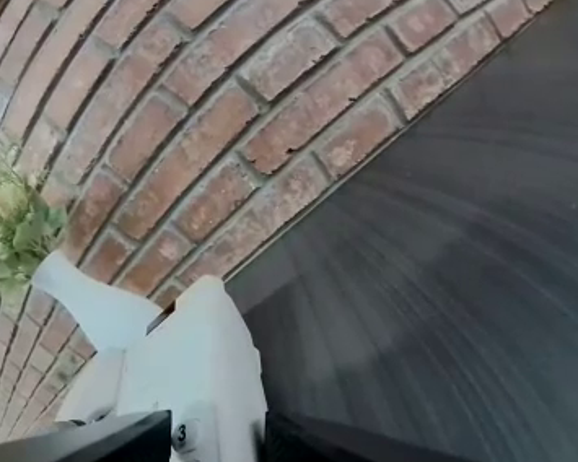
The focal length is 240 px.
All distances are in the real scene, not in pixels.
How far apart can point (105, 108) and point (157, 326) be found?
29.0 centimetres

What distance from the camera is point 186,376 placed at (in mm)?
99

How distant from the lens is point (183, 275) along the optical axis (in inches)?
13.15

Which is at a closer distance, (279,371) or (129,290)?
(279,371)

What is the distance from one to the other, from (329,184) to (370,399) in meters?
0.27

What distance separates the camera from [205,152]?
11.56 inches

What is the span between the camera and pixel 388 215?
0.690ft

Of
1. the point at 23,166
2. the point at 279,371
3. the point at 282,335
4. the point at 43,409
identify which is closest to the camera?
the point at 279,371

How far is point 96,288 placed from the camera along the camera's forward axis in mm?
238

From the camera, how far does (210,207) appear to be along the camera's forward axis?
0.31 metres

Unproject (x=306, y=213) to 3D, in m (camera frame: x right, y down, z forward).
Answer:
(0.023, -0.022, 0.329)

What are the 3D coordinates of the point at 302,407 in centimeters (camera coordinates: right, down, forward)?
(1.2, 9.5, 11.5)

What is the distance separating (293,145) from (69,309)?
1.155ft

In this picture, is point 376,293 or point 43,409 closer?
point 376,293

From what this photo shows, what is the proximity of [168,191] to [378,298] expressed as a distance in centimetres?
27.2

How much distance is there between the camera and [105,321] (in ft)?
0.75

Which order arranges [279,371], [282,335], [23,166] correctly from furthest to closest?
[23,166], [282,335], [279,371]

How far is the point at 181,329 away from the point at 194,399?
1.71 inches

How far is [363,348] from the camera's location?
127 millimetres

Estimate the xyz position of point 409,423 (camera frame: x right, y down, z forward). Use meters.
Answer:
(0.055, 0.074, 0.082)

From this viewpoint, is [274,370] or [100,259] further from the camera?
[100,259]

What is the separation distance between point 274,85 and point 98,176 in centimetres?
24.9

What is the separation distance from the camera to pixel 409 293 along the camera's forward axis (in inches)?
5.45
